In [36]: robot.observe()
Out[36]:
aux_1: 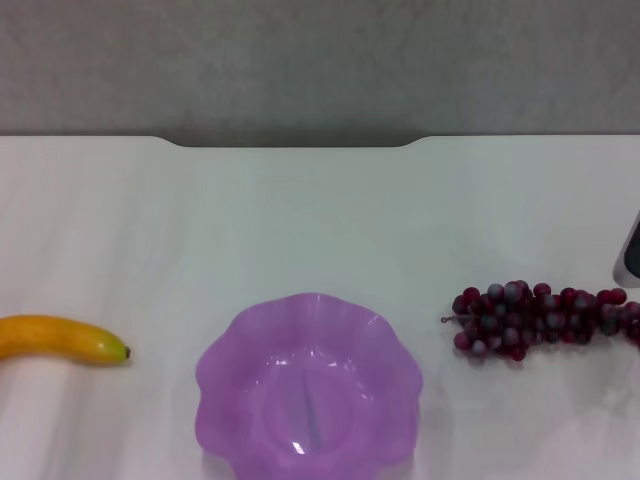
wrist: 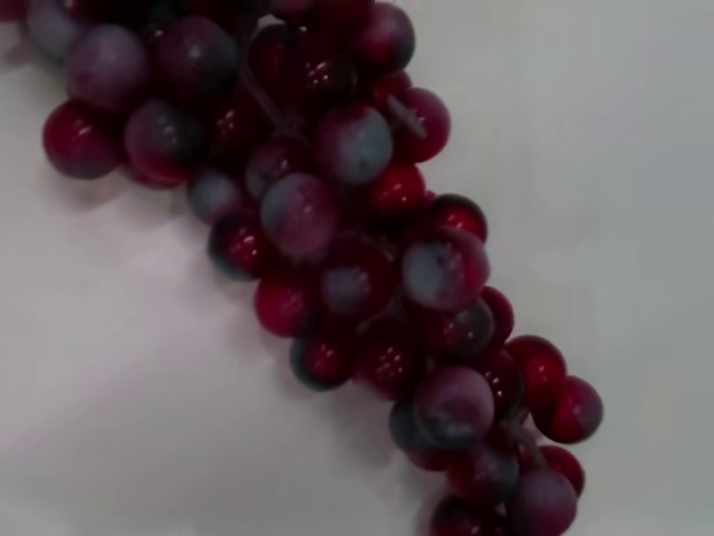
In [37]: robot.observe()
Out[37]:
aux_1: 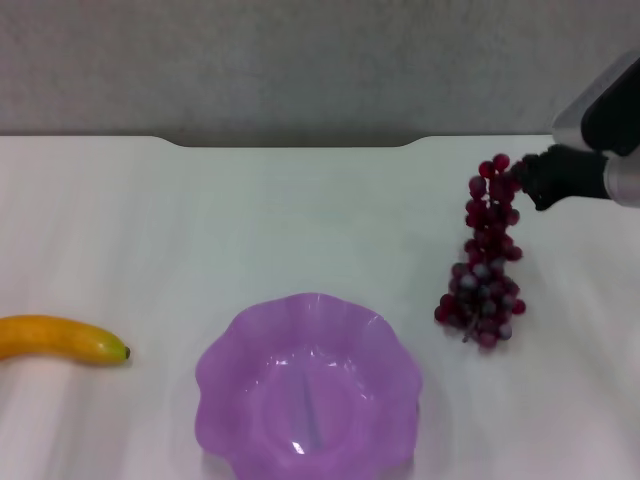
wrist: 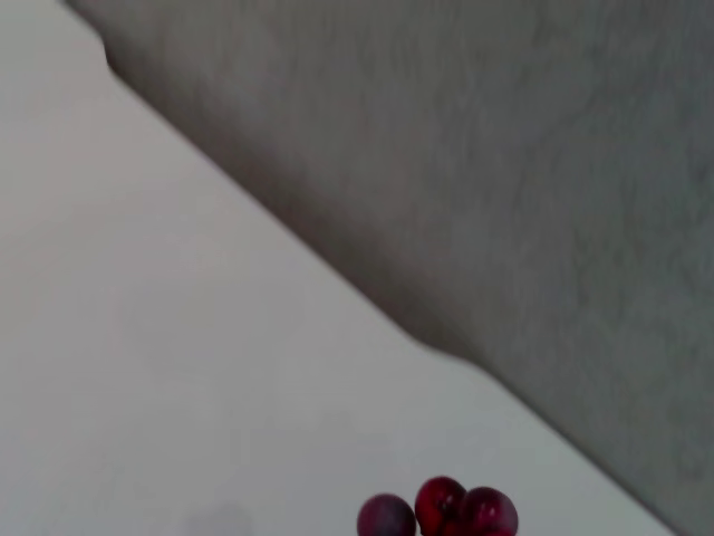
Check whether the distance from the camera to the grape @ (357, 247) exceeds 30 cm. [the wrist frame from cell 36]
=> No
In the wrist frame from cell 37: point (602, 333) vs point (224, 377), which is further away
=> Point (602, 333)
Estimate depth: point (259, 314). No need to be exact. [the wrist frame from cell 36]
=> 16 cm
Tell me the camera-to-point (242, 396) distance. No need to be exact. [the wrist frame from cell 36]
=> 18 cm
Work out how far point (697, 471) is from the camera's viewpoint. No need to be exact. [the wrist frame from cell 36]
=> 22 cm
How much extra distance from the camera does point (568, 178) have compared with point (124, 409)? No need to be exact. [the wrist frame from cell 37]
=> 8 cm
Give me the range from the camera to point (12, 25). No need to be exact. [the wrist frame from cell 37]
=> 53 cm
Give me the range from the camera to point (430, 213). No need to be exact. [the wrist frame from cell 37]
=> 48 cm
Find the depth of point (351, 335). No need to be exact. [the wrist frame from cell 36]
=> 17 cm
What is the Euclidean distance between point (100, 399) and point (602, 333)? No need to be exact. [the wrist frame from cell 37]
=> 30 cm
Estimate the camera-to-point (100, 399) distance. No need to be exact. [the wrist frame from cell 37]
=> 33 cm
